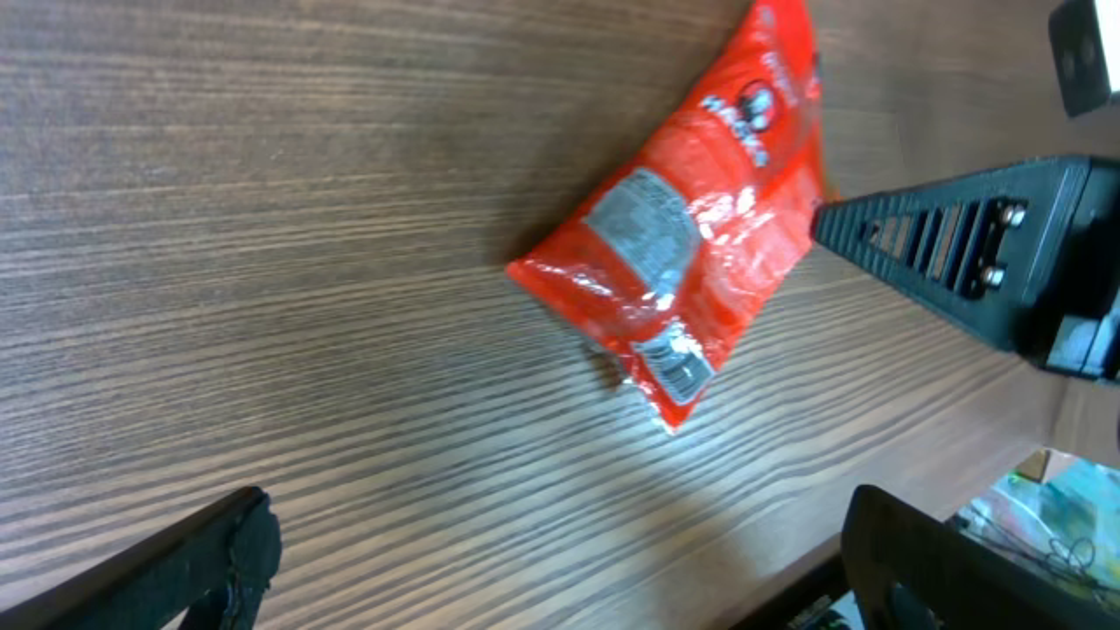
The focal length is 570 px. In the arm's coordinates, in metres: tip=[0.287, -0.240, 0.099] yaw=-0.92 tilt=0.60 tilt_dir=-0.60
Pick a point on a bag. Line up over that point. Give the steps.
Bag: pixel (658, 270)
Going straight down, the gripper lands at: (370, 336)
Gap right in the picture ≈ 0.095 m
Gap up in the picture ≈ 0.019 m
Picture right, in the arm's axes = (cos(yaw), sin(yaw)) = (cos(-0.92), sin(-0.92)) = (0.606, -0.796)
Picture up, in the arm's axes = (-sin(yaw), cos(yaw)) = (0.796, 0.606)
Move = gap right × picture right + gap up × picture up = 0.095 × (0.606, -0.796) + 0.019 × (0.796, 0.606) = (0.073, -0.064) m
Goal = tip + move = (0.287, -0.240) + (0.073, -0.064) = (0.360, -0.304) m
Distance to move = √(0.073² + (-0.064)²) = 0.097 m
Lined up before moving (within 0.02 m)? 0.097 ≥ 0.02, so no
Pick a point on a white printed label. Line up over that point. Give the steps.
White printed label: pixel (639, 219)
Going straight down, the gripper lands at: (370, 336)
Gap right in the picture ≈ 0.090 m
Gap up in the picture ≈ 0.037 m
Picture right, in the arm's axes = (cos(yaw), sin(yaw)) = (cos(-0.92), sin(-0.92)) = (0.606, -0.796)
Picture up, in the arm's axes = (-sin(yaw), cos(yaw)) = (0.796, 0.606)
Move = gap right × picture right + gap up × picture up = 0.090 × (0.606, -0.796) + 0.037 × (0.796, 0.606) = (0.084, -0.049) m
Goal = tip + move = (0.287, -0.240) + (0.084, -0.049) = (0.371, -0.289) m
Distance to move = √(0.084² + (-0.049)²) = 0.097 m
Lined up before moving (within 0.02 m)? 0.097 ≥ 0.02, so no
